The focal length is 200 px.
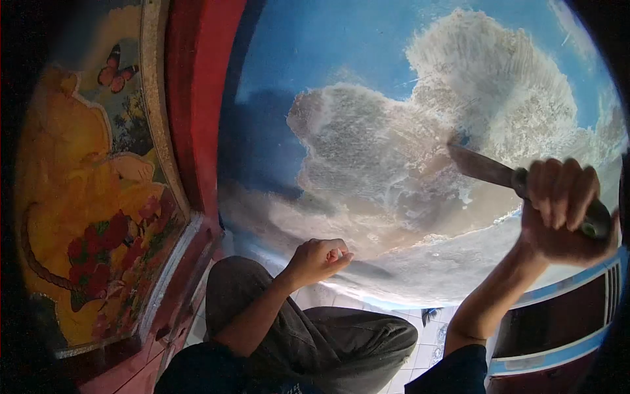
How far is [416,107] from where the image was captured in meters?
0.18

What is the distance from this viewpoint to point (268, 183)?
391 millimetres

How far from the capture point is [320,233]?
48.8 cm

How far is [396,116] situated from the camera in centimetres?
19.7

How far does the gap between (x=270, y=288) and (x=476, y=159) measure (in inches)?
13.74

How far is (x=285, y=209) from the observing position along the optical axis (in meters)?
0.46

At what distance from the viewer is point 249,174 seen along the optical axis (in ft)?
1.28

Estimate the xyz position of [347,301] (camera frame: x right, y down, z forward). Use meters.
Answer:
(0.122, 0.560, 1.014)

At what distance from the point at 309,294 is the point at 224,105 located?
3.011 feet

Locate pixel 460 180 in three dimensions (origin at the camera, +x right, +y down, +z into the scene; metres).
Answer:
(0.181, -0.026, 0.227)

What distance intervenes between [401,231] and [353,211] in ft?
0.35

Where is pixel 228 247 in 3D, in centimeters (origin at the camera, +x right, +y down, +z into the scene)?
(-46.3, 22.9, 86.8)

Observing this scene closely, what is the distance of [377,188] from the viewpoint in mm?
298

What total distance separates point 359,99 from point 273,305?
33.4 cm

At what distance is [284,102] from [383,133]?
0.414 ft

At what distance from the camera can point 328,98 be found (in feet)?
0.68

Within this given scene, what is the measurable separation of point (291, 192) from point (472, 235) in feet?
1.21

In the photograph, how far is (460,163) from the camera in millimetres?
199
